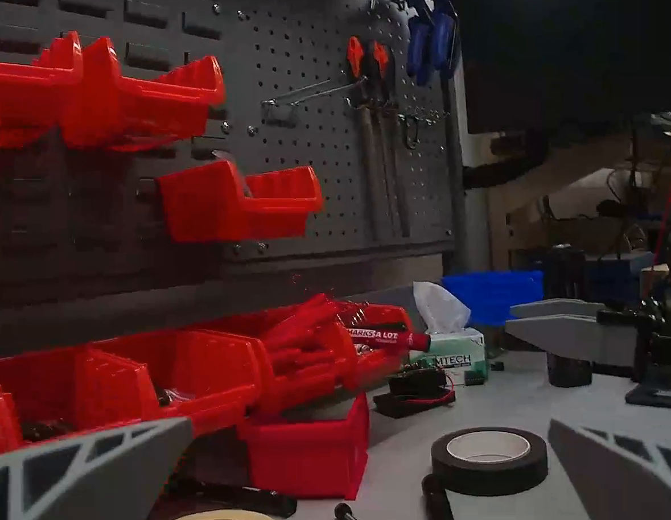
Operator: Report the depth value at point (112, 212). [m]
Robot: I'd estimate 0.590 m.
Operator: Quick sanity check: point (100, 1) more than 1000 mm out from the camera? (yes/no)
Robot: no
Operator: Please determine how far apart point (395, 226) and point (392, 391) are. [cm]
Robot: It's about 27.5 cm.
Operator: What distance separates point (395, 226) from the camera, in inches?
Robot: It's about 35.5 in away.
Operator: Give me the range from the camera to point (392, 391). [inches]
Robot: Estimated at 30.5 in.
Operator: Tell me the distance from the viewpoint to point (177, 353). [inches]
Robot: 22.5 in from the camera.
